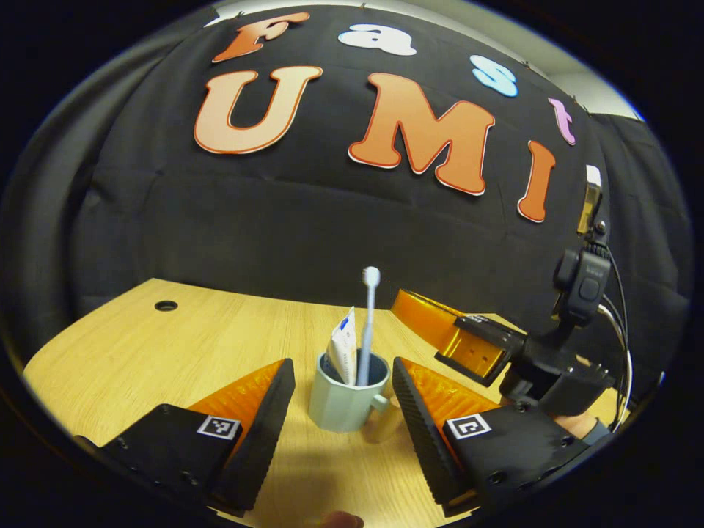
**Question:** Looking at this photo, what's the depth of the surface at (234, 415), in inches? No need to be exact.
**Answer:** 3 in.

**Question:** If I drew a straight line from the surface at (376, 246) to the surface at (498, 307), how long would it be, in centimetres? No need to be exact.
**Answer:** Somewhere around 49 cm.

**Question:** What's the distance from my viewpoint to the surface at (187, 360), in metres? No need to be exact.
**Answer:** About 0.27 m from the camera.

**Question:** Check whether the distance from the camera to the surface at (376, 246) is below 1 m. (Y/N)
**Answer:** Y

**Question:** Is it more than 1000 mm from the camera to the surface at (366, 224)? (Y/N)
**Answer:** N

